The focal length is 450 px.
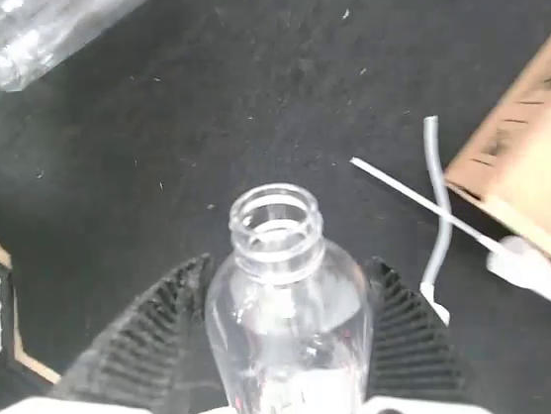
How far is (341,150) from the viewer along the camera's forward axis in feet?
0.783

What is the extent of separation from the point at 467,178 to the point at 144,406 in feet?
0.592

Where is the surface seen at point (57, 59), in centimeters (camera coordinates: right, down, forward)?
(-10.8, -7.3, 22.2)

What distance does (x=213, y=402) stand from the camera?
0.901 feet

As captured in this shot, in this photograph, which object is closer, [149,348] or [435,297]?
[149,348]

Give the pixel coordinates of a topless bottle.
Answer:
(277, 228)

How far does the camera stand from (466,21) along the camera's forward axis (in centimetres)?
22.5

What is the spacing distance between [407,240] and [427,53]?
0.097 metres

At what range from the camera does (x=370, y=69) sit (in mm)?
229

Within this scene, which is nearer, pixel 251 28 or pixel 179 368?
pixel 179 368

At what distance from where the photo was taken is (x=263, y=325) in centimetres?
10.5

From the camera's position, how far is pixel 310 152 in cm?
23.9

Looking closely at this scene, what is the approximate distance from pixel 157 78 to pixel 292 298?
6.55 inches

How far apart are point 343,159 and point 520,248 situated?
10.0 cm

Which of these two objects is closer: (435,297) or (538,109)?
(538,109)

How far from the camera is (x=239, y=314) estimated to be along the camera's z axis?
0.107m

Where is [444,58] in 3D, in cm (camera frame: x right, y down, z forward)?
(8.5, -7.4, 22.8)

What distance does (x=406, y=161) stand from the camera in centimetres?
24.0
